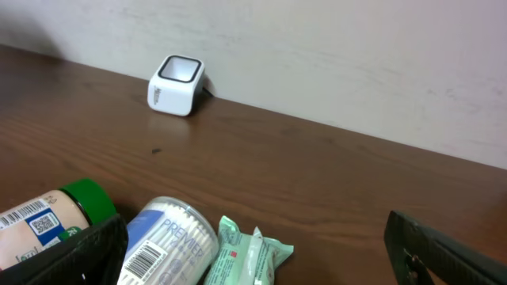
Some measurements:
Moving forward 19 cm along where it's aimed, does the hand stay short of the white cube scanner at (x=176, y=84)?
Yes
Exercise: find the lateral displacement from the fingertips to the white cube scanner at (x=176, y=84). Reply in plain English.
Relative to the jaws, the side-to-side position of the white cube scanner at (x=176, y=84) is 14.6 cm left.
